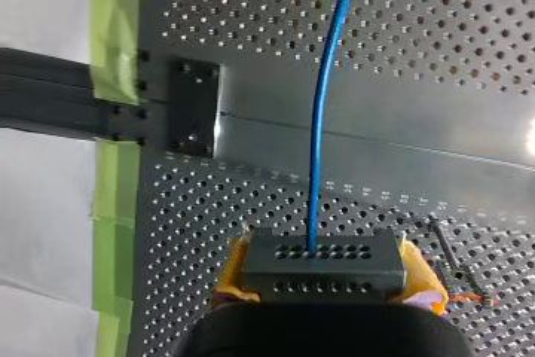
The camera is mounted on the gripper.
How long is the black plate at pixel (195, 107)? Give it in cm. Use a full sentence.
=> The overall length of the black plate at pixel (195, 107) works out to 9.9 centimeters.
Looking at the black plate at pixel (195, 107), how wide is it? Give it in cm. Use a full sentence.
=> The physical width of the black plate at pixel (195, 107) comes out to 5.4 centimeters.
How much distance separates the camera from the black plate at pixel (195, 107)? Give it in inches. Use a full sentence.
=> The camera sees the black plate at pixel (195, 107) at a depth of 18.6 inches.
